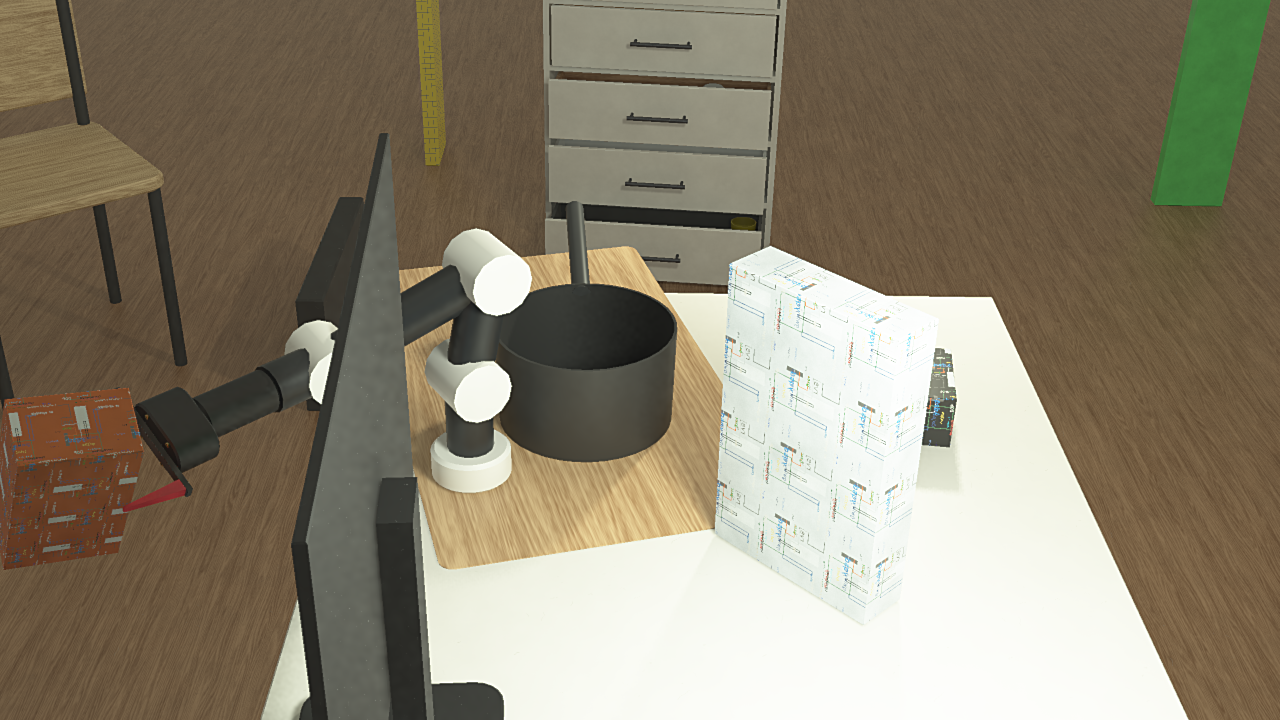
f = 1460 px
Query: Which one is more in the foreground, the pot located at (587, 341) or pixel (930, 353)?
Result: Pixel (930, 353).
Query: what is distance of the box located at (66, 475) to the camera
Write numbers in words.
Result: One hundred twenty-two centimetres.
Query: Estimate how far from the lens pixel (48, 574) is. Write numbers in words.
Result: Two hundred sixty-six centimetres.
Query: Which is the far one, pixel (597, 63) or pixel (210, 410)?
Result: Pixel (597, 63).
